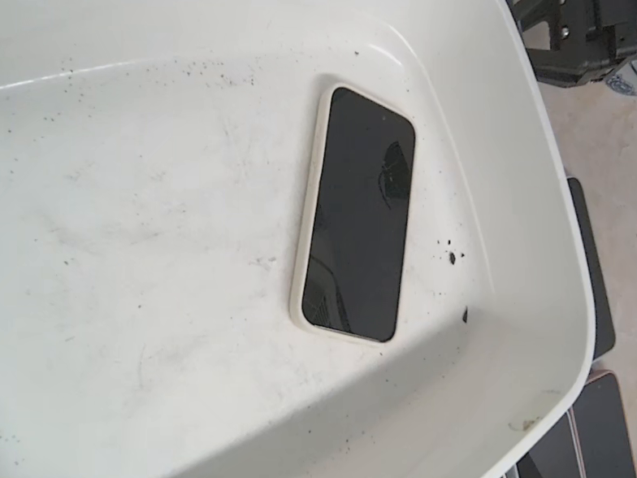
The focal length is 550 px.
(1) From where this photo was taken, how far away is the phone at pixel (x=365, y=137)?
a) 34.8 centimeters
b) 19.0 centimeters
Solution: a) 34.8 centimeters
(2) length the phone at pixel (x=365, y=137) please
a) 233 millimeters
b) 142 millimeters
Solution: b) 142 millimeters
